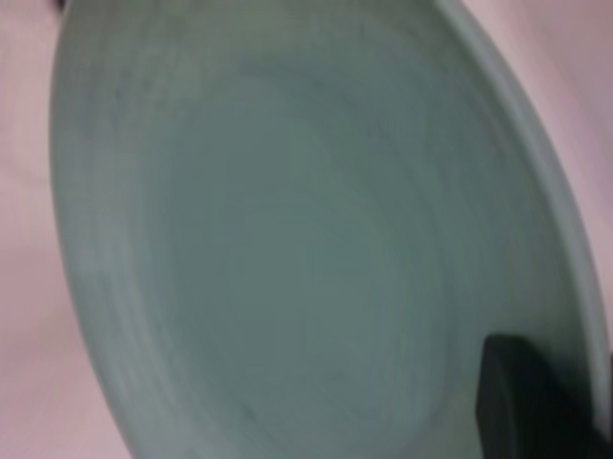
- depth order pixel (x=531, y=372) vs pixel (x=66, y=385) - farther: pixel (x=66, y=385)
- distance camera to pixel (x=521, y=363): 0.109 metres
- nearer the camera, pixel (x=518, y=343) or pixel (x=87, y=416): pixel (x=518, y=343)
- line length pixel (x=518, y=343) to pixel (x=87, y=416): 0.297 metres
- depth to pixel (x=29, y=242): 0.384 metres
- range pixel (x=531, y=372) to pixel (x=66, y=385): 0.314 metres
- pixel (x=91, y=390) depth value: 0.354 metres
